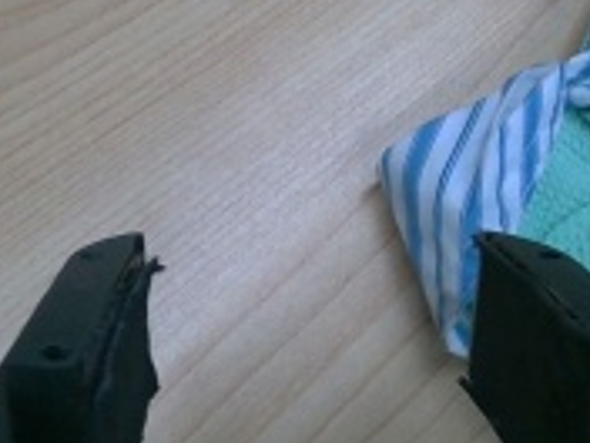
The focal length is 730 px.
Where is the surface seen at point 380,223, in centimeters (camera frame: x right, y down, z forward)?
(2.0, 0.1, 17.9)

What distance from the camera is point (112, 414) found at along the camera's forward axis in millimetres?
78

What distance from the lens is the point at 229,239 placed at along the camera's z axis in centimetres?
17.3

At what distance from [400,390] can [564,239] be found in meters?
0.05

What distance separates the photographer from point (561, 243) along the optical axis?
0.564ft

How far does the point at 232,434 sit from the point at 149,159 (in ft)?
0.22

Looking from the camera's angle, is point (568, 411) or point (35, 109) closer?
point (568, 411)

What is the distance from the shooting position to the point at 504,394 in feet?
0.31

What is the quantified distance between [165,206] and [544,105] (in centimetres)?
9.0

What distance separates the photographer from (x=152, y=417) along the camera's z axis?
0.16 m

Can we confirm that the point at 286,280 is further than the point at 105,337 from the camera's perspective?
Yes

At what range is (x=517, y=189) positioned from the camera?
16.5cm

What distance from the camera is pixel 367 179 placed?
0.594 feet

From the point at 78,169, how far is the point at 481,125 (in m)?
0.10

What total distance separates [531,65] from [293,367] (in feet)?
0.33

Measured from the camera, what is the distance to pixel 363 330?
171 millimetres

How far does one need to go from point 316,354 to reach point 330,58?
0.245 feet

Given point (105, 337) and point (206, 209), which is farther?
point (206, 209)

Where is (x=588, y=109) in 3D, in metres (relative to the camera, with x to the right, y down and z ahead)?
(0.069, -0.026, 0.179)

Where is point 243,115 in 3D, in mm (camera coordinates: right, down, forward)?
(-13, -26, 182)

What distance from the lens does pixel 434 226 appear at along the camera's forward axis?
0.537 ft
